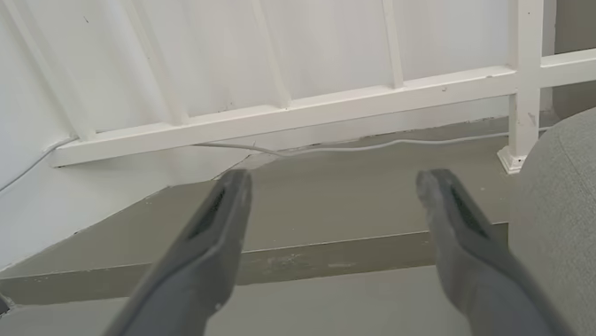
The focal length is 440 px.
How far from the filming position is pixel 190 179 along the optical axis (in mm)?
1051

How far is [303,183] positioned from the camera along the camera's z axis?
89.9 centimetres

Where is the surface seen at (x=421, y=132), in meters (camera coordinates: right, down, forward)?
(0.273, -0.077, 0.934)

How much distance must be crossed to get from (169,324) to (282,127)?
2.303ft

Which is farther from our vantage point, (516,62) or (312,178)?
(312,178)

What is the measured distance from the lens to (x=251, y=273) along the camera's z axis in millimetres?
773

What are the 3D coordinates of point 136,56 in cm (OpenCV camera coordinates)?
(-33.0, -23.1, 90.0)

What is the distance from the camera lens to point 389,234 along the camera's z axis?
27.75 inches

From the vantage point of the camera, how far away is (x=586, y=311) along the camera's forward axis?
28.9cm

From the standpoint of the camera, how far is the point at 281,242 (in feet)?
2.482

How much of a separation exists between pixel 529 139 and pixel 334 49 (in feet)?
1.275

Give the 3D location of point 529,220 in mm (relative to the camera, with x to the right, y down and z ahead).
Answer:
(220, 50, 402)

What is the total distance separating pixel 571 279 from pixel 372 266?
0.437 meters

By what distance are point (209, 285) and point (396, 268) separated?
0.686 m

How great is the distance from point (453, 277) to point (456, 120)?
35.48 inches

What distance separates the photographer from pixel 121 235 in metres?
0.907

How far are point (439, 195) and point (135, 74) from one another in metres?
0.917

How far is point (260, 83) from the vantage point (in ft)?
2.864

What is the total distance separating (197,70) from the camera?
0.882 m
